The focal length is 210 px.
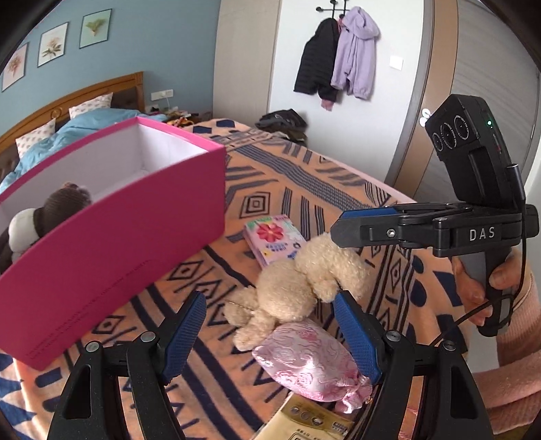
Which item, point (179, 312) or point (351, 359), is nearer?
point (179, 312)

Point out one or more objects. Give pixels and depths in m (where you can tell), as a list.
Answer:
- cream plush toy [296, 281]: 0.140 m
- pink box [125, 234]: 0.133 m
- patterned blanket [304, 181]: 0.362 m
- pink satin pouch [304, 360]: 0.105 m
- gold packet [304, 426]
- floral tissue pack [274, 238]: 0.211 m

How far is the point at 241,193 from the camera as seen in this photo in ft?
1.019

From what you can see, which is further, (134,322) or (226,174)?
(226,174)

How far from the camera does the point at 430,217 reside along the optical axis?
9.4 centimetres

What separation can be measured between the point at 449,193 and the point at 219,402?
5.093 feet

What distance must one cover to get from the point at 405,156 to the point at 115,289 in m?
1.517

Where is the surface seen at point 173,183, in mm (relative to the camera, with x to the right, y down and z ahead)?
(-75, -30, 152)

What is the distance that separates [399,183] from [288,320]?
1467mm

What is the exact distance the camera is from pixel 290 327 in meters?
0.131

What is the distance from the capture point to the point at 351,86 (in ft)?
3.638

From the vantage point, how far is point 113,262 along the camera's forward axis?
5.15 inches

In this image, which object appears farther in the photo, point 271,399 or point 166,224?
point 166,224

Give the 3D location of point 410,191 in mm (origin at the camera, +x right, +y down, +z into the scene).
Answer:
(960, -218, 1227)

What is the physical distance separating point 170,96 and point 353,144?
6.047 feet

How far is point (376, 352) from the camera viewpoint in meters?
0.060

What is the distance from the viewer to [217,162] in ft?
0.587

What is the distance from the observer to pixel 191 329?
3.31 inches
